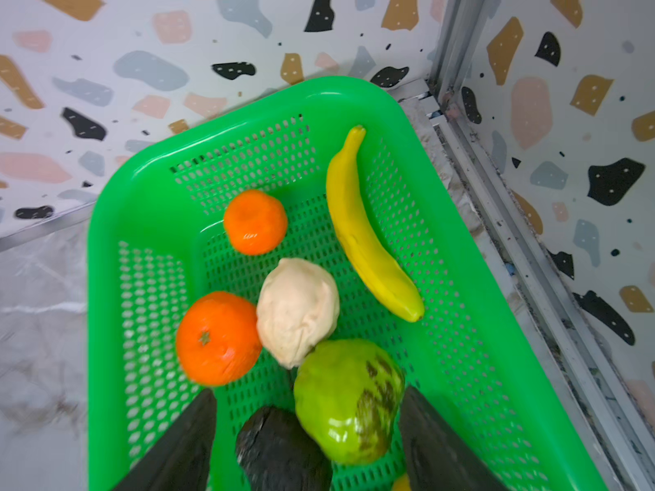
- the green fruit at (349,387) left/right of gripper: right
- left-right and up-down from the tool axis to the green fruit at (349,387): right by 1.0 in and down by 2.5 in
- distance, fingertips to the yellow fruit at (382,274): 6.2 in
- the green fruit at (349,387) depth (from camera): 6.8 in
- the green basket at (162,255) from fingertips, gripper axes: left by 5.7 in, down by 1.6 in and forward by 6.8 in
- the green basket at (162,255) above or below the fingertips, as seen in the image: above
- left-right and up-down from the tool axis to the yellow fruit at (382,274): right by 2.4 in and down by 1.5 in
